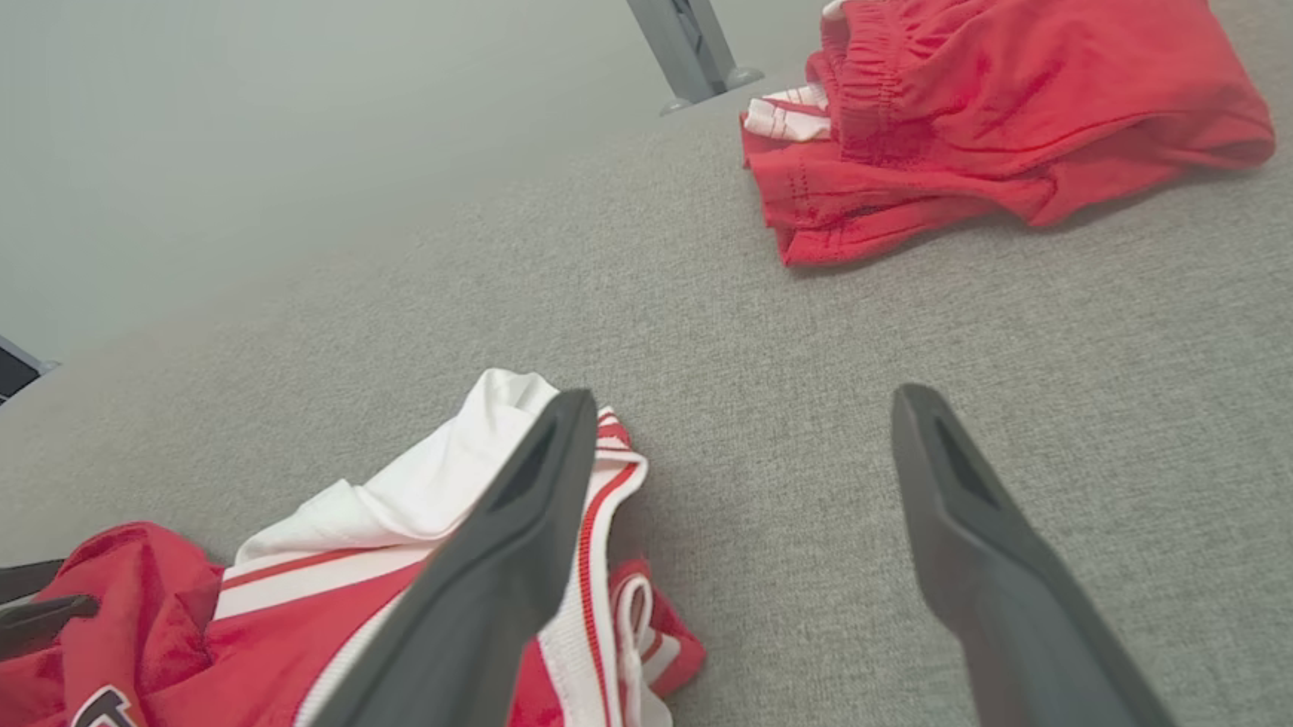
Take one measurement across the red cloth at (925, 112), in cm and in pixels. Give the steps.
Physical size ≈ 15.4 cm
Edges: (748, 164), (1221, 27)
Size in pixels = √((1221 − 748)² + (164 − 27)²) = 492 px
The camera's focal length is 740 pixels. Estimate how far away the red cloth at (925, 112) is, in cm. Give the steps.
Distance = focal length × physical size ÷ size in pixels = 740 × 15.4 ÷ 492 = 23.2 cm
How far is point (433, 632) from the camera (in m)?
0.07
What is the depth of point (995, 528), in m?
0.08
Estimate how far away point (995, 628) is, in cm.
7.1
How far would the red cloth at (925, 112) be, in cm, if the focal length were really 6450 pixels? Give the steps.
Distance = focal length × physical size ÷ size in pixels = 6450 × 15.4 ÷ 492 = 201.9 cm
